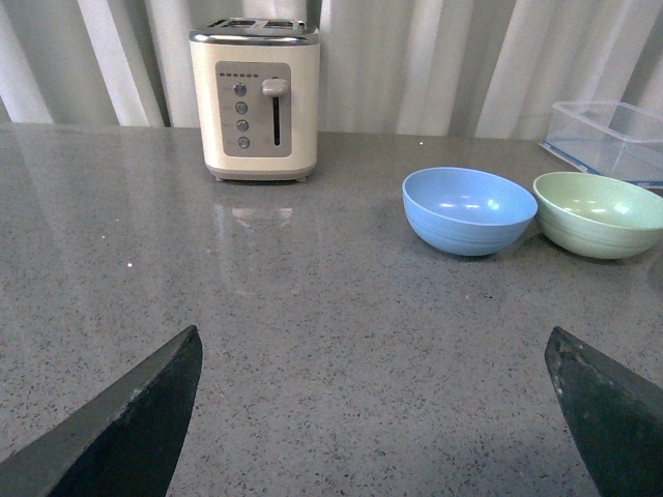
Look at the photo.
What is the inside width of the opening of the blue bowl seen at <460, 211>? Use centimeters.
12.9
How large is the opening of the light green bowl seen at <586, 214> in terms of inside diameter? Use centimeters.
13.1
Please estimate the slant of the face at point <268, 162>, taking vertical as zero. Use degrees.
4
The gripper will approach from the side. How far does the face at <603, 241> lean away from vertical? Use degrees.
16
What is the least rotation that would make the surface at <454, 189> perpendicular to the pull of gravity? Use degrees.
69
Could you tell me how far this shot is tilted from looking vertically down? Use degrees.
58
